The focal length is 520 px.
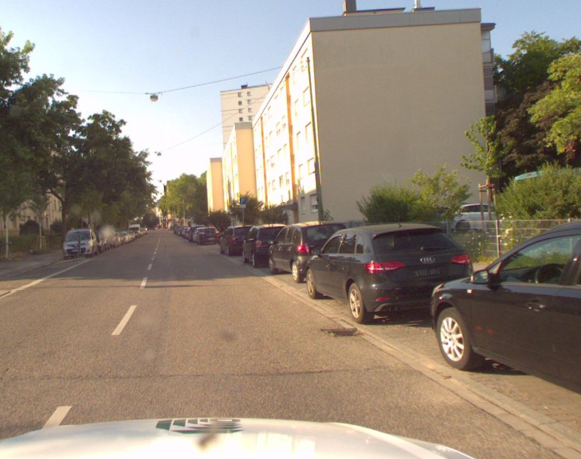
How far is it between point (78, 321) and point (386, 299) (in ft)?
16.6

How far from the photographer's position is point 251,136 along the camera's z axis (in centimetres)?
7510

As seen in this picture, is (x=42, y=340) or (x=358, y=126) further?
(x=358, y=126)

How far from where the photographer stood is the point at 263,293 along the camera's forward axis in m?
12.1

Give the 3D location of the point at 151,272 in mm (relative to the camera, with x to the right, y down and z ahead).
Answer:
(-5295, 1580, 18629)

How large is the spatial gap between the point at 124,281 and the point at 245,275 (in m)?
3.84

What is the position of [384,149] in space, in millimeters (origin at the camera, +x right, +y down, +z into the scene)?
(6303, -5793, 39374)

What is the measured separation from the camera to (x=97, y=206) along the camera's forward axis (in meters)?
56.4

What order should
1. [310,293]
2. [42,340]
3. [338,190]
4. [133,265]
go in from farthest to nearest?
1. [338,190]
2. [133,265]
3. [310,293]
4. [42,340]

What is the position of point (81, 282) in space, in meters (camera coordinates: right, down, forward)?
(-6.54, 1.63, 15.14)

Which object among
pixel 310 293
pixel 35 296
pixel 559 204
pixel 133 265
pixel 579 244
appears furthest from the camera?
pixel 133 265

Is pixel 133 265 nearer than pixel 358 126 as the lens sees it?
Yes

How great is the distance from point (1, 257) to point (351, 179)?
24534 mm

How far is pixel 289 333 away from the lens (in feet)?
25.0

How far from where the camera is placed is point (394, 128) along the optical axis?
39.6 metres

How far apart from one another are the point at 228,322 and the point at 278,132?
160 feet

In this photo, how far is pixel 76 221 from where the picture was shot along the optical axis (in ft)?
220

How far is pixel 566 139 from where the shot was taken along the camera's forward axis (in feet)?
45.2

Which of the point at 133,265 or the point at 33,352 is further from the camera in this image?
the point at 133,265

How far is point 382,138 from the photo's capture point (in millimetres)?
39415

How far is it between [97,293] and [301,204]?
112ft

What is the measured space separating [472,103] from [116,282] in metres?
33.1

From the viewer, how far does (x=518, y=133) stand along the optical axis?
38.5 m
